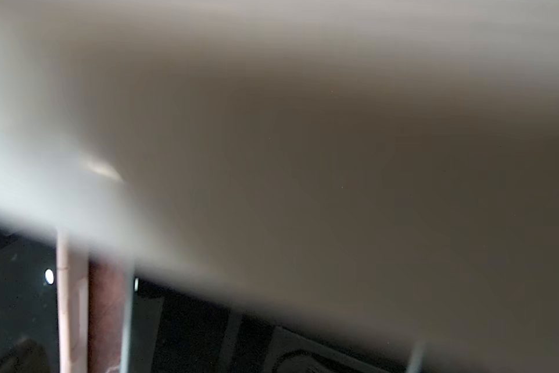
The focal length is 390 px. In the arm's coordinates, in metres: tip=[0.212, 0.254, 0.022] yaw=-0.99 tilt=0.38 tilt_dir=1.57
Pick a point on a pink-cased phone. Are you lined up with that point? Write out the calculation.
Pink-cased phone: at (73, 282)
Going straight down, the gripper lands at: (243, 338)
Gap right in the picture ≈ -0.053 m
Gap up in the picture ≈ 0.004 m
Picture right, in the arm's axes = (cos(yaw), sin(yaw)) = (cos(-0.99), sin(-0.99)) = (0.549, -0.836)
Picture up, in the arm's axes = (-sin(yaw), cos(yaw)) = (0.836, 0.549)
Move = gap right × picture right + gap up × picture up = -0.053 × (0.549, -0.836) + 0.004 × (0.836, 0.549) = (-0.026, 0.047) m
Target = tip + move = (0.212, 0.254) + (-0.026, 0.047) = (0.186, 0.301) m
Distance to move = √((-0.026)² + 0.047²) = 0.054 m
Lined up (within 0.02 m)? 0.054 ≥ 0.02, so no
